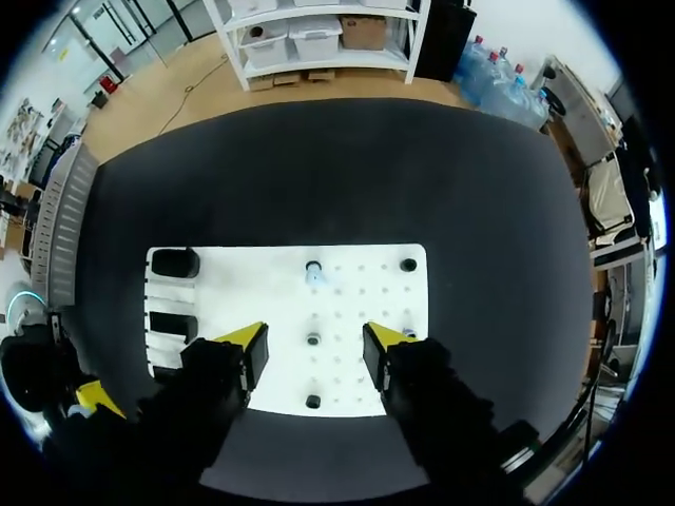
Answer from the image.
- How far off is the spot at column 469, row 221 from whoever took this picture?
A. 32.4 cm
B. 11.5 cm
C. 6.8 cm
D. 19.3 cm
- D.
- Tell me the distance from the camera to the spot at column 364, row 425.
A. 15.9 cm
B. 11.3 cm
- A.
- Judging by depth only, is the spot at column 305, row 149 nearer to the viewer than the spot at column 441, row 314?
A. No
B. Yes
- A.
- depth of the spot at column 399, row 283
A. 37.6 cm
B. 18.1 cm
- B.
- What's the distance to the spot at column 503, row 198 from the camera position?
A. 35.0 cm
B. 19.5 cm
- B.
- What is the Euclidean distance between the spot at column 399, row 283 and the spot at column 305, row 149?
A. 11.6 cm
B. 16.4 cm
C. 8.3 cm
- B.
